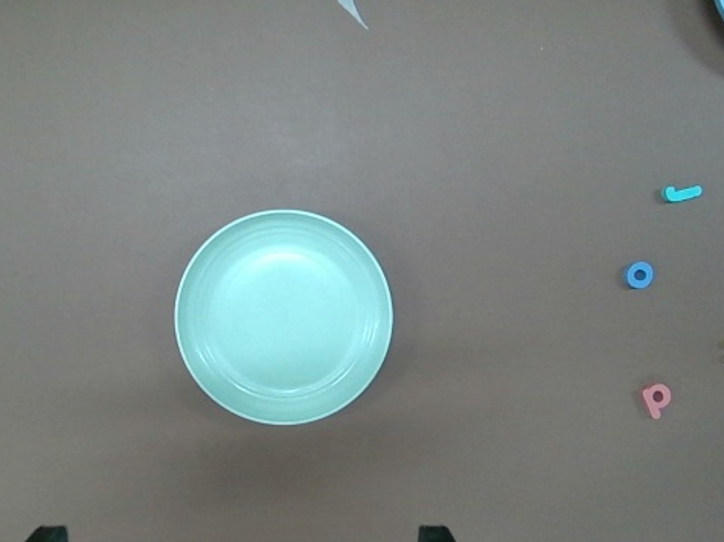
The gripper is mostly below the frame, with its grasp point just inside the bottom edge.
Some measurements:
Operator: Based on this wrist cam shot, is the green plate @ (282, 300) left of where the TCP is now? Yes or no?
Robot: no
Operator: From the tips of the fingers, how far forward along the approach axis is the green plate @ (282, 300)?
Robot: That'd be 15.5in.
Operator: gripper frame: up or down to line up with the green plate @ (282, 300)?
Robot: Move up.
